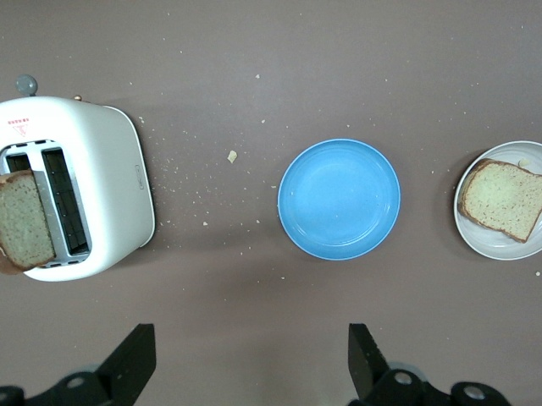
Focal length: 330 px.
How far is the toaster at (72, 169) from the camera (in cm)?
38.5
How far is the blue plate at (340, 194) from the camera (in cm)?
53.6
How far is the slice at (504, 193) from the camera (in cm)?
53.2
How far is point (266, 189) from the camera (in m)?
0.548
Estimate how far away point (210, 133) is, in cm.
53.1
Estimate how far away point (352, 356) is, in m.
0.142
